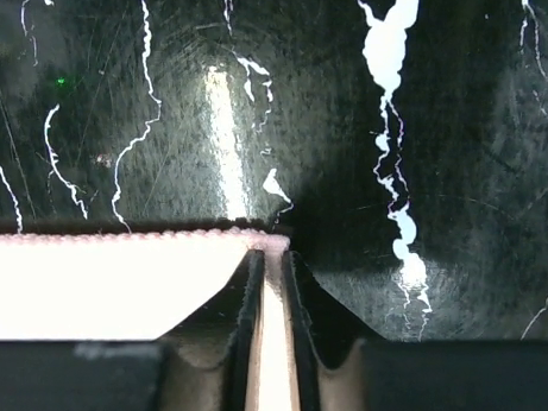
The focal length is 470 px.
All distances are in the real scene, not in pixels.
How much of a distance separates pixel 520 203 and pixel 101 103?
12.7 cm

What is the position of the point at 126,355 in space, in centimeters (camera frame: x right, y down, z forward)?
(-1.1, 1.1, 3.5)

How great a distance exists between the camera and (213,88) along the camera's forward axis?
0.442 feet

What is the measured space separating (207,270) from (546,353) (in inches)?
5.22

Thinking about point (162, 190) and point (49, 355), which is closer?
point (49, 355)

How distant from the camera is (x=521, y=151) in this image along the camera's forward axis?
121mm

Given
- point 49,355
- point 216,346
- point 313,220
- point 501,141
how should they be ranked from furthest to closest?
point 313,220 → point 501,141 → point 216,346 → point 49,355

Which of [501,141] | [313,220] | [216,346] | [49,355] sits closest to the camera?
[49,355]

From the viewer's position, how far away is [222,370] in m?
0.062

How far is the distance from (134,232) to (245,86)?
0.067 meters

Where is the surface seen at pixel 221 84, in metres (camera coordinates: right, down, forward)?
(-0.015, -0.035, 0.134)

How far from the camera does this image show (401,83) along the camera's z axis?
0.122 m

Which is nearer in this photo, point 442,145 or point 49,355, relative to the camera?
point 49,355

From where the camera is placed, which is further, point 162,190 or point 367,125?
point 162,190

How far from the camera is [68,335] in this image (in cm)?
18.5

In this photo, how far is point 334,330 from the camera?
8.4 cm

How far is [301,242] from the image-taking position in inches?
5.85

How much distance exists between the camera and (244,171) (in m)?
0.143

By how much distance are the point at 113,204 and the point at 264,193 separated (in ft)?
0.179

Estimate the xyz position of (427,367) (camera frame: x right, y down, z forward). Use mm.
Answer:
(11, 12, 33)

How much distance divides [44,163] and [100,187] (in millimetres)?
22

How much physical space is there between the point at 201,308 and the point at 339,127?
0.064 metres

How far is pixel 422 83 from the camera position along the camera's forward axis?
0.396ft
